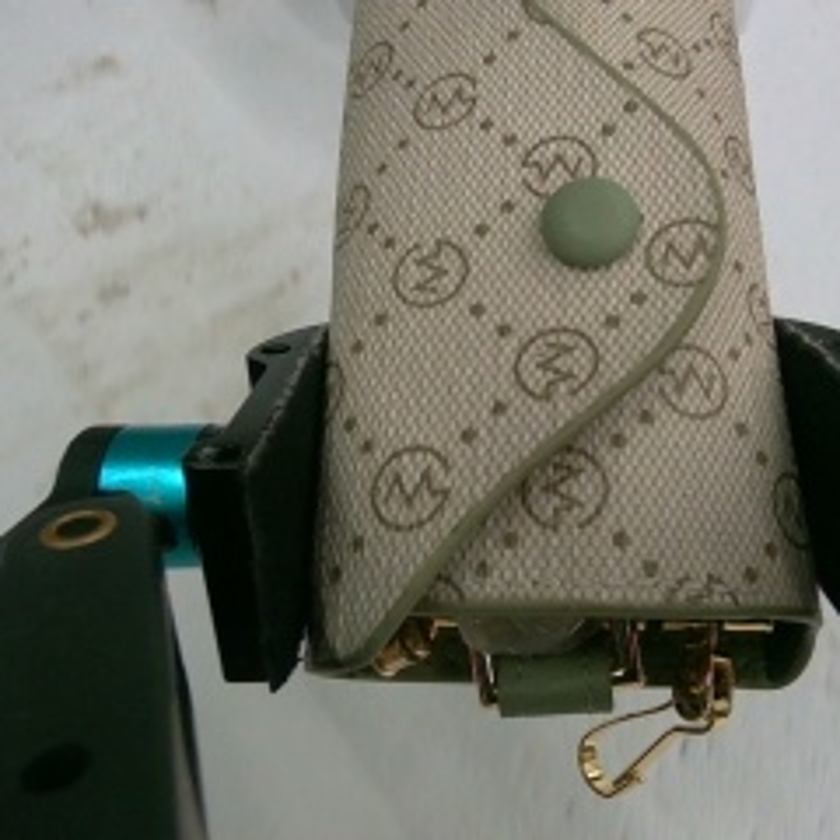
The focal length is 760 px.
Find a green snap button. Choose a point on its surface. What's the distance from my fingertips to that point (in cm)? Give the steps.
Where the fingertips would meet: at (552, 463), depth ≈ 11.2 cm
Green snap button: at (589, 218), depth ≈ 9.3 cm
Ahead = object depth − fingertip depth = 9.3 − 11.2 = -1.9 cm
Right of the fingertips ≈ 0.3 cm
Down from the fingertips ≈ -3.1 cm
Straight-line distance = √(ahead² + right² + down²) = √((-1.9)² + 0.3² + (-3.1)²) = 3.6 cm
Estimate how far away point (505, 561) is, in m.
0.087
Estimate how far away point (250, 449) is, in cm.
7.8
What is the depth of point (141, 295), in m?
0.213
